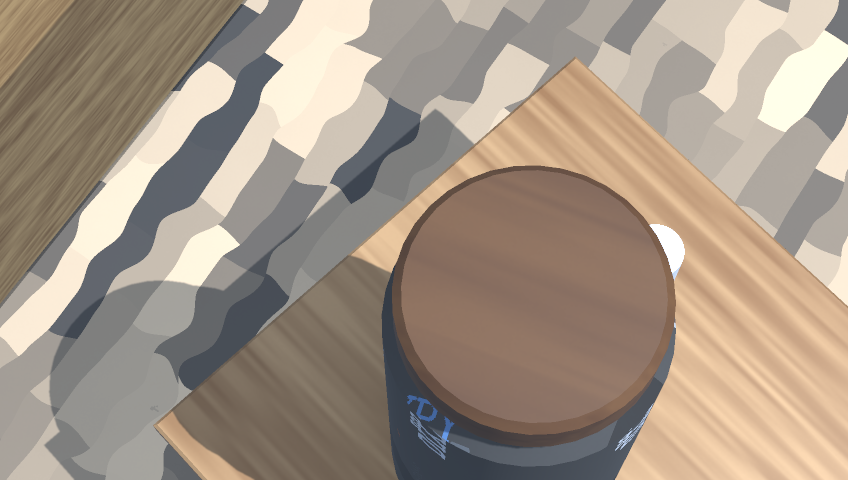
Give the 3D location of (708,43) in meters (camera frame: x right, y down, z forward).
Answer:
(0.112, -0.078, 0.642)

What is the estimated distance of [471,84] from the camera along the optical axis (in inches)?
25.04

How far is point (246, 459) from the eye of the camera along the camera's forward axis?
0.472 metres

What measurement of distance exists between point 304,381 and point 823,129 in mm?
256

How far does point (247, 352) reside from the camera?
1.585ft

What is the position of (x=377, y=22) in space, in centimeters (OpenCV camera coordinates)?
(-1.8, -8.6, 64.6)

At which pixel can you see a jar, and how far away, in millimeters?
(525, 330), 341 millimeters

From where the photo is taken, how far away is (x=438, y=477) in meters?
0.393

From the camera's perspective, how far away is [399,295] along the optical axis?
34.4cm

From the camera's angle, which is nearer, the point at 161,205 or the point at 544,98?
the point at 544,98

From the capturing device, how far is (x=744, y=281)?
1.610 feet

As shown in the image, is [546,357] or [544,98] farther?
[544,98]

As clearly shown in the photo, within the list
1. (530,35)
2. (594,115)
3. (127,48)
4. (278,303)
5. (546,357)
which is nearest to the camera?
(546,357)

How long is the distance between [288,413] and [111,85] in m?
1.091

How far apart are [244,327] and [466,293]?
10.60 inches

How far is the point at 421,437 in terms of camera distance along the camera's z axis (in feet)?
1.214

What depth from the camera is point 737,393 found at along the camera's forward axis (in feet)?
1.570

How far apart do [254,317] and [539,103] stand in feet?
0.500
